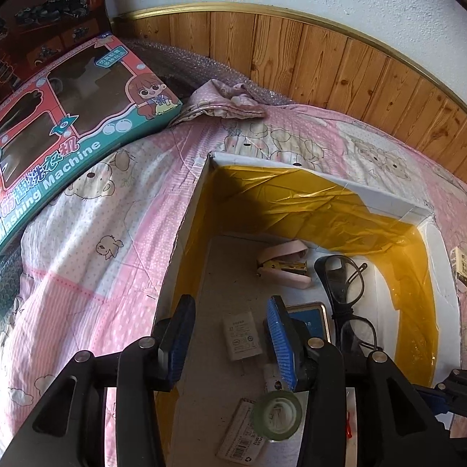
Q1. Could a parallel gripper set to 0.5 in close around the white charger?
A1. Nope

Q2. Is the paper label or the pink stapler the nearer one?
A2. The paper label

Q3. What's the camera depth reading for the white charger? No need to be exact.
A3. 7 in

